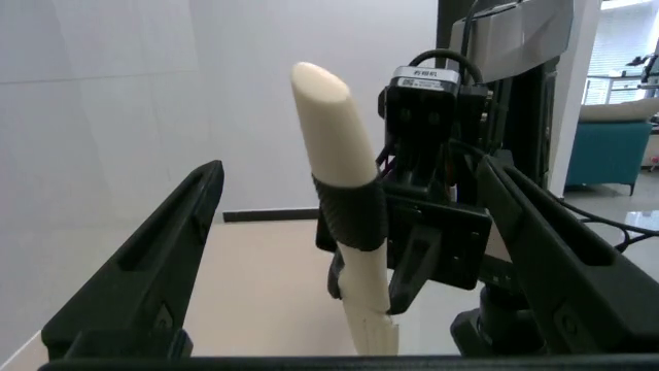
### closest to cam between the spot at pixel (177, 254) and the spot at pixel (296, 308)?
spot at pixel (177, 254)

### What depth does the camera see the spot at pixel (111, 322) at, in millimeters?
65

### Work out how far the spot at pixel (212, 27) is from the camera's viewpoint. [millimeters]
1027

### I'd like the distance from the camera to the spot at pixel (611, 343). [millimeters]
66

